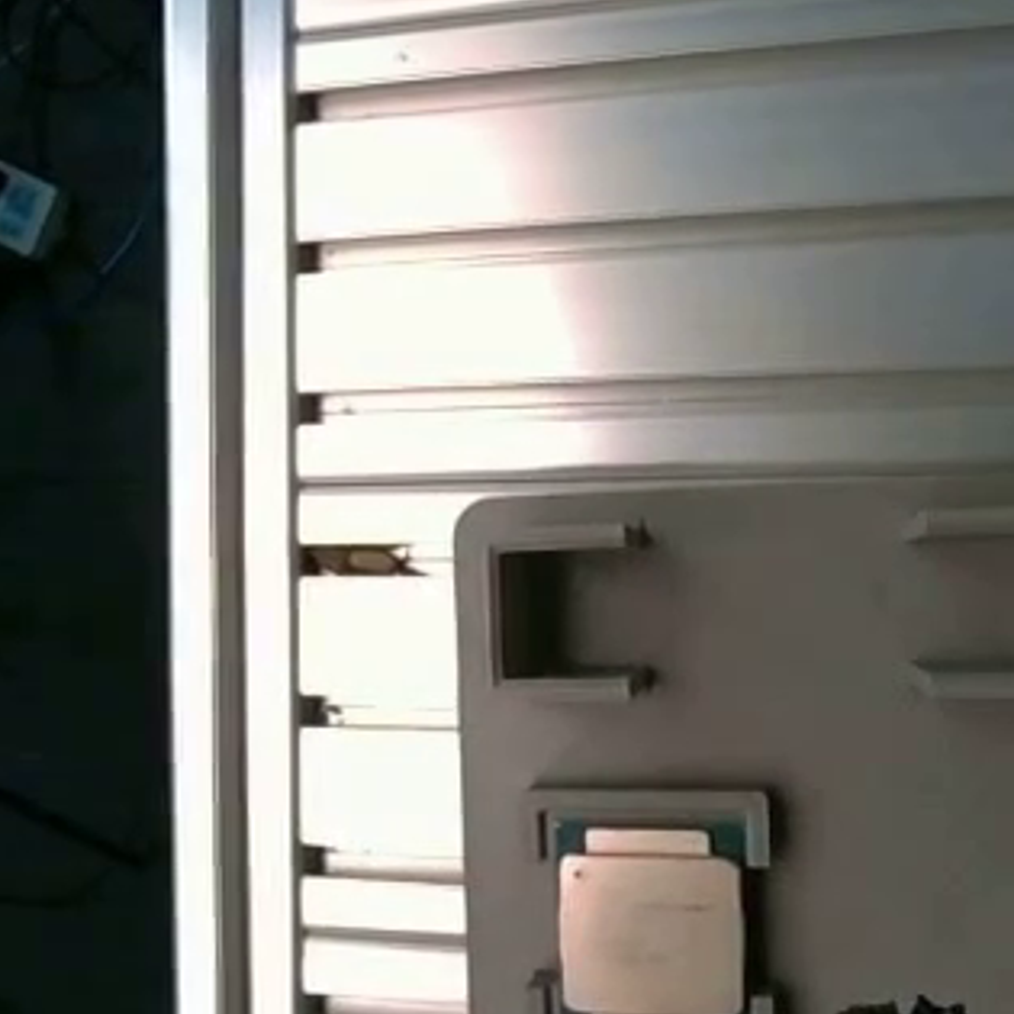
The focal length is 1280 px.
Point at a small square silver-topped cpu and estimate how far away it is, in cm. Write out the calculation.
Position in the image: (651, 925)
Endpoints: (561, 938), (741, 938)
Size in the image = 741 − 561 = 180 px
Real size ≈ 4.1 cm
Depth = focal length × real size / size in the image = 1280 × 4.1 / 180 = 29.2 cm
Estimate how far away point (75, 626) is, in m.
1.401
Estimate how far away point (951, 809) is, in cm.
29.0
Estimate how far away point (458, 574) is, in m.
0.316
